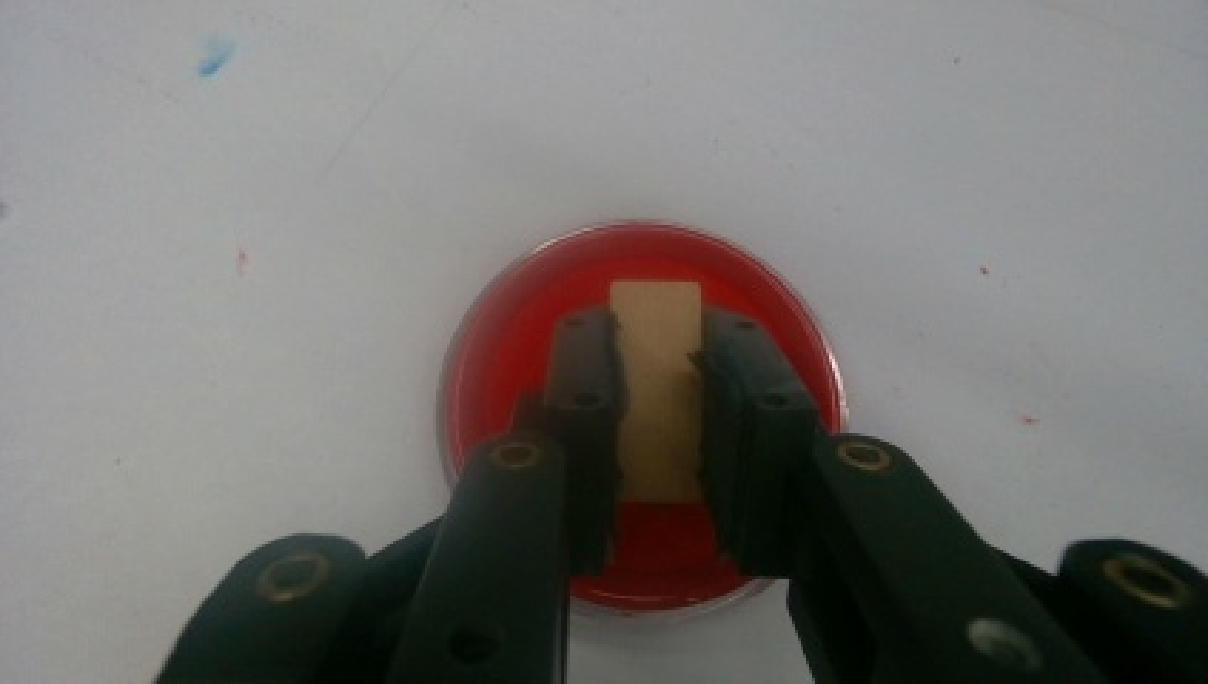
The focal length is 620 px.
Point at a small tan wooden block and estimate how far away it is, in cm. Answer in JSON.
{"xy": [656, 306], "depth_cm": 9.8}
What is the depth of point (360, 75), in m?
0.16
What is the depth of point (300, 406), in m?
0.14
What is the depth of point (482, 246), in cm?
14.7
